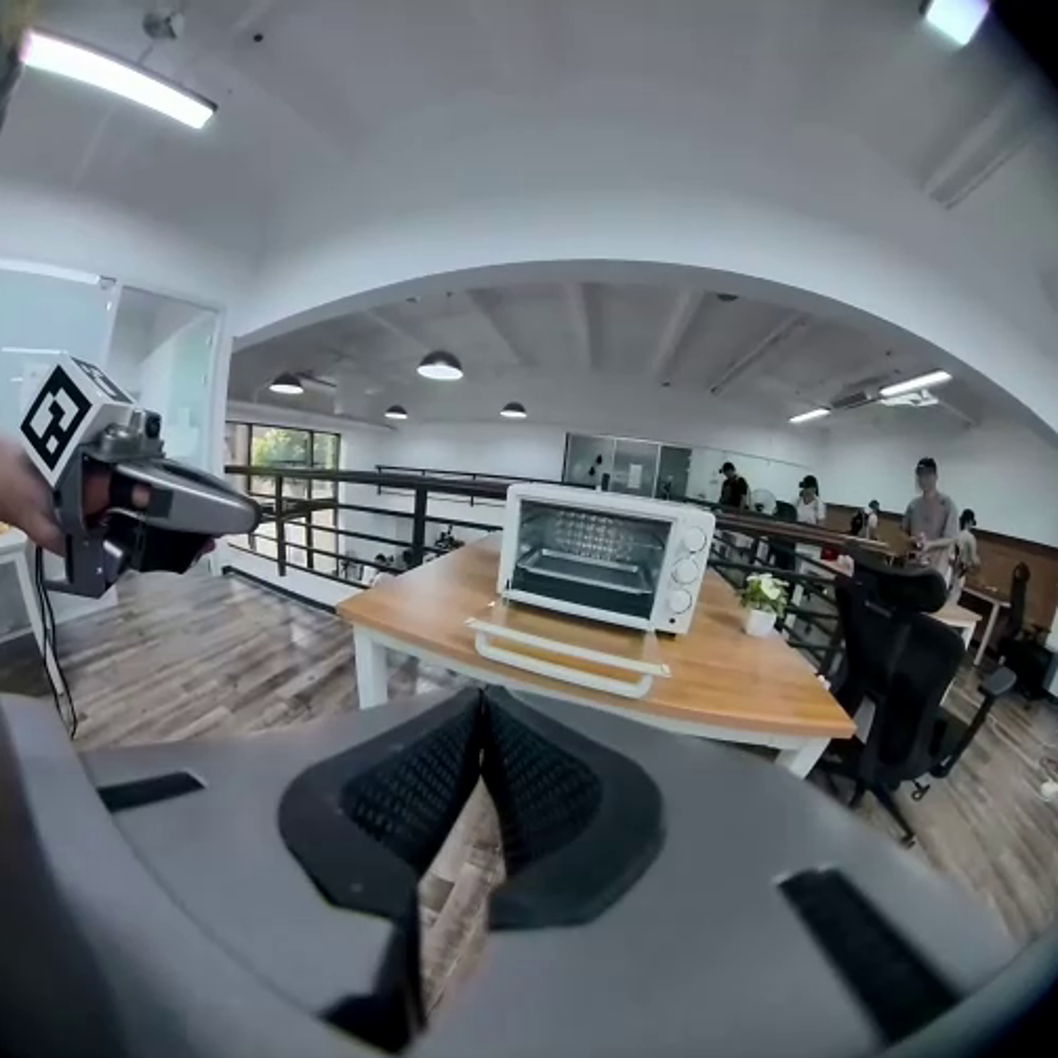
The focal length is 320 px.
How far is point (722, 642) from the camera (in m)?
0.605
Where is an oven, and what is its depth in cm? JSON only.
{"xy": [619, 558], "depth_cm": 85.1}
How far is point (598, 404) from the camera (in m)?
5.416
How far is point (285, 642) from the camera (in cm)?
166.4
